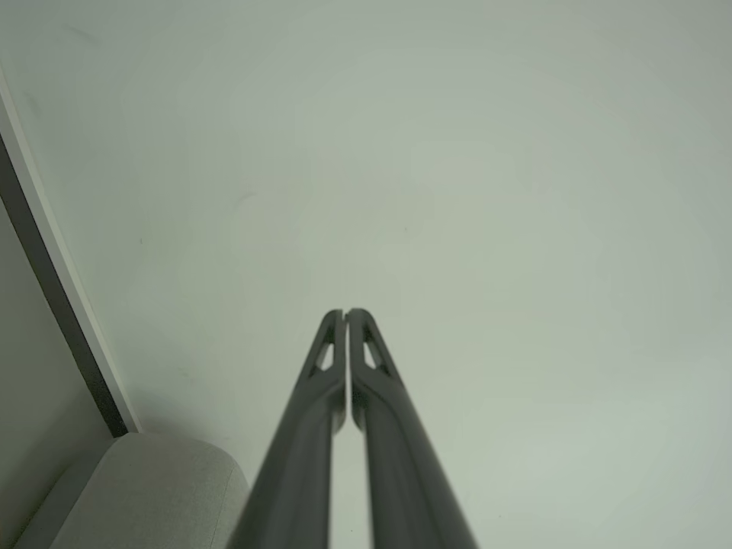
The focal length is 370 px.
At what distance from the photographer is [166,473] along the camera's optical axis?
58.3 centimetres

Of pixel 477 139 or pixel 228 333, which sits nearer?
pixel 477 139

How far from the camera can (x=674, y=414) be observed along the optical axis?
0.79 meters

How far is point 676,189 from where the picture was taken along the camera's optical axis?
567 mm

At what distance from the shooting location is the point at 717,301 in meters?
0.66

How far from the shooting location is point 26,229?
525mm

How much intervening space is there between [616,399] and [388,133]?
0.70 metres

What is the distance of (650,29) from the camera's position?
470mm

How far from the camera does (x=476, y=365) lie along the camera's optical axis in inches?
27.89

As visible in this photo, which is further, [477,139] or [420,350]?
[420,350]

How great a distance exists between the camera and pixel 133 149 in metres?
0.49

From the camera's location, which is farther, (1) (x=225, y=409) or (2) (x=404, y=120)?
(1) (x=225, y=409)

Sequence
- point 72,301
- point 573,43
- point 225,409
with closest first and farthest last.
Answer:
point 573,43
point 72,301
point 225,409

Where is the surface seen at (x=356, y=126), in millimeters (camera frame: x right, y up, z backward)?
(-13, 197, -500)

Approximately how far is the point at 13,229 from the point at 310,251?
0.46m

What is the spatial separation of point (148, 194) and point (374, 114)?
34.3cm

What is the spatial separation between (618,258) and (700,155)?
0.577 feet

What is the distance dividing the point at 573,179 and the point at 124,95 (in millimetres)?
624

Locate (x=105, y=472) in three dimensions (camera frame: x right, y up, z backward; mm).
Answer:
(-442, -337, -571)

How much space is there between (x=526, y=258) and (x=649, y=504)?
85.6cm

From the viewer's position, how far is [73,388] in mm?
638

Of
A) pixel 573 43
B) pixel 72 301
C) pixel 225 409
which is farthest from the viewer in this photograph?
pixel 225 409

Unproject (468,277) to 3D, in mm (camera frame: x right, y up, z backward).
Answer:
(166, -6, -621)
